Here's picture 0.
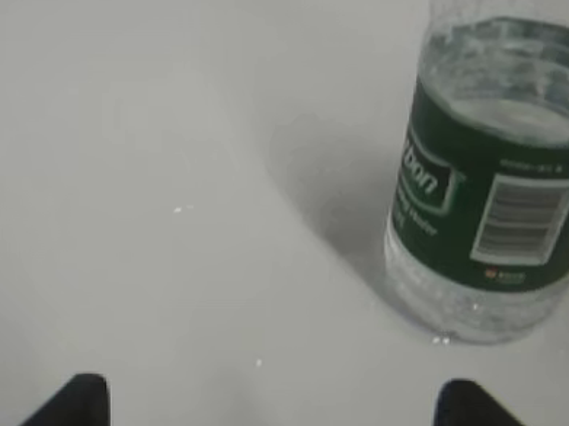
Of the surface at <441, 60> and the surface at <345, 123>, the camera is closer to the surface at <441, 60>.
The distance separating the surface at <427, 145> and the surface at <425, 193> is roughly 14 millimetres.
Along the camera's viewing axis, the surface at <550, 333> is 230 millimetres out.
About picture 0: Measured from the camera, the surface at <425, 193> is 197 millimetres away.
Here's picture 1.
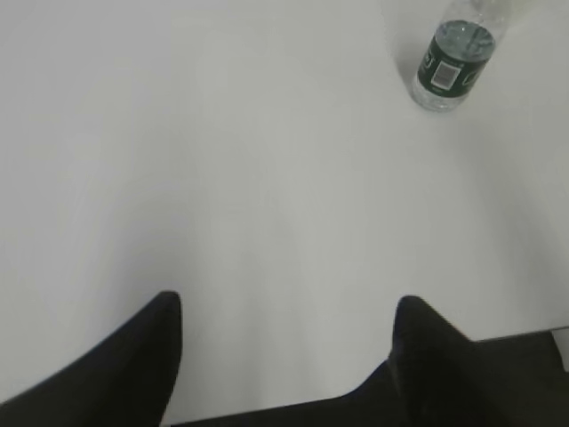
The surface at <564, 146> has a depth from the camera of 469 millimetres.
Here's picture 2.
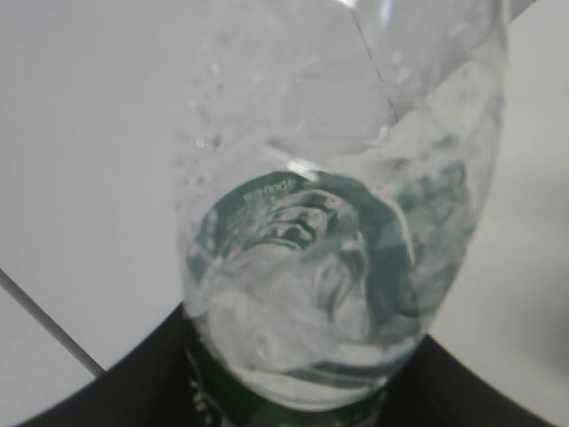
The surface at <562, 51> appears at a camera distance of 453 millimetres.
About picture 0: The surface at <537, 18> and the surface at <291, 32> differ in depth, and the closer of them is the surface at <537, 18>.
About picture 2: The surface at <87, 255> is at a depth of 352 millimetres.
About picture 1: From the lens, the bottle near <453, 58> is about 417 millimetres away.
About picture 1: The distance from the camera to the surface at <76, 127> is 453 millimetres.
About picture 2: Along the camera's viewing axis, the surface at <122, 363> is 82 millimetres out.
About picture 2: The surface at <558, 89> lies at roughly 399 millimetres from the camera.
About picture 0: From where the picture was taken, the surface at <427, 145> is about 191 millimetres away.
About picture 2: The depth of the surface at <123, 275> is 370 millimetres.
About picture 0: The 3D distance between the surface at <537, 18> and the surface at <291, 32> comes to 218 millimetres.
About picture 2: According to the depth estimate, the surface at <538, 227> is 280 millimetres from the camera.
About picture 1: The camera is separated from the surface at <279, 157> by 445 millimetres.
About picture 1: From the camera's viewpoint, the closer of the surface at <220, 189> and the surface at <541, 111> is the surface at <220, 189>.
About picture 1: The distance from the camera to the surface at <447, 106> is 471 millimetres.
